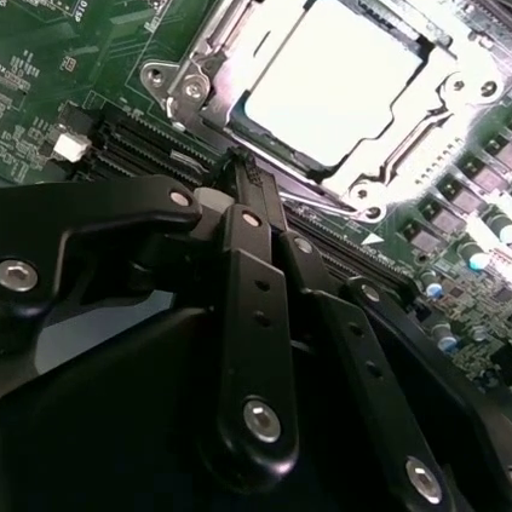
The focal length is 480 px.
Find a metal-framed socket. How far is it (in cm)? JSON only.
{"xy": [189, 81], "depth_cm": 15.3}
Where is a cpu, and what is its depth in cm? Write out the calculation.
Position in the image: (339, 81)
Opposite edges: (291, 146), (376, 26)
Apparent size = √((376 − 291)² + (146 − 26)²) = 147 px
Actual size ≈ 4.4 cm
Depth = focal length × actual size / apparent size = 480 × 4.4 / 147 = 14.4 cm
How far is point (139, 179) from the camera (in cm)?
11.4
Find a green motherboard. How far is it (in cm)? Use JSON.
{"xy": [32, 65], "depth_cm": 15.7}
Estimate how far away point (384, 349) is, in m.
0.108
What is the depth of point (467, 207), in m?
0.174
